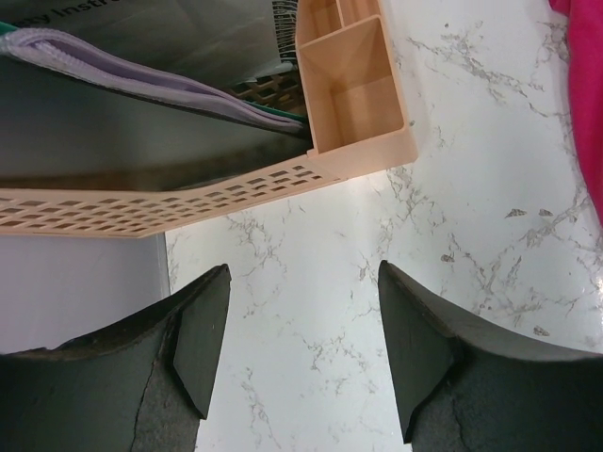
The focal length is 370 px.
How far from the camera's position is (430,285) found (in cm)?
30.8

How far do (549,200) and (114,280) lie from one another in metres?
0.424

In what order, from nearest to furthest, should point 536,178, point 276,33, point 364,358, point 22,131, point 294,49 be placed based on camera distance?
point 22,131
point 276,33
point 294,49
point 536,178
point 364,358

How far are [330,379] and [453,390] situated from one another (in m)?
0.281

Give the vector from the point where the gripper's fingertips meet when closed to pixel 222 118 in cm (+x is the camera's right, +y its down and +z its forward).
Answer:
(-3.8, -7.0, 2.3)

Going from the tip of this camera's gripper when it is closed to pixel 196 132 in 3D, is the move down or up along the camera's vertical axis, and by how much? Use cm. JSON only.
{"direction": "up", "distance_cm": 6.7}

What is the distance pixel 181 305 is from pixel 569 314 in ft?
0.948

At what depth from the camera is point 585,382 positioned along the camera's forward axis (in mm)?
43

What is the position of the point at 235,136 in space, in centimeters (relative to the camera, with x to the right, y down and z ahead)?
(-4.3, -5.4, 21.9)

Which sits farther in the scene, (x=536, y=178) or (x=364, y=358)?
(x=364, y=358)

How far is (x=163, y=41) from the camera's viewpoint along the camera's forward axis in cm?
18.6

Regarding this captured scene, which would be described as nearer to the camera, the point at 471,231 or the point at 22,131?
the point at 22,131

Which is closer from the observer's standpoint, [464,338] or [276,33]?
[464,338]

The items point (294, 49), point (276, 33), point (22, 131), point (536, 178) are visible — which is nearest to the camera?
point (22, 131)

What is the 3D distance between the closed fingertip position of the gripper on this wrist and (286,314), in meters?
0.215

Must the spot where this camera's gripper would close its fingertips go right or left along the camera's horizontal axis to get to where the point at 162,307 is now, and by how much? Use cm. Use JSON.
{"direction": "left", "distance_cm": 3.7}

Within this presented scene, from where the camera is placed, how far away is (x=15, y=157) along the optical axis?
0.174 m

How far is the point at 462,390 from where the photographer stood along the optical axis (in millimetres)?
70

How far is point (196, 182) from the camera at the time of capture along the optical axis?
11.26 inches

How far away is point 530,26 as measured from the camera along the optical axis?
0.952ft

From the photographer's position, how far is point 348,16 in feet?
1.014

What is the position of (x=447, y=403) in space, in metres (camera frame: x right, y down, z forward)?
(0.030, 0.037, 0.078)

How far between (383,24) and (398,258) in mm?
180

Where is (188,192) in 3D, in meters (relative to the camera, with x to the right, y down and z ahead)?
(-0.092, -0.027, 0.289)

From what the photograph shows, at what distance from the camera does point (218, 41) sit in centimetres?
20.8

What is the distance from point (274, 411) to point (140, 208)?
22.6 centimetres

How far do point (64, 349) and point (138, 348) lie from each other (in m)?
0.013
